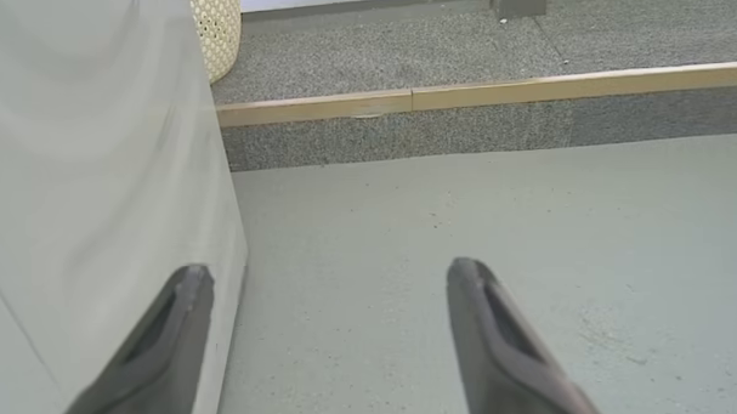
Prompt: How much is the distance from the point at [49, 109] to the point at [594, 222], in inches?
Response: Around 28.5 in.

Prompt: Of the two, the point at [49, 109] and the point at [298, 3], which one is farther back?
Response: The point at [298, 3].

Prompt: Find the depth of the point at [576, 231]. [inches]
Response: Around 32.8 in.

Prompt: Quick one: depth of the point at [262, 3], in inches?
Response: Around 43.6 in.

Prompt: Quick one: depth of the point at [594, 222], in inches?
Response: Around 33.2 in.

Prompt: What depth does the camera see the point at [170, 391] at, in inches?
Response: Around 3.2 in.

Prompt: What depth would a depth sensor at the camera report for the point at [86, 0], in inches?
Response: Around 14.0 in.

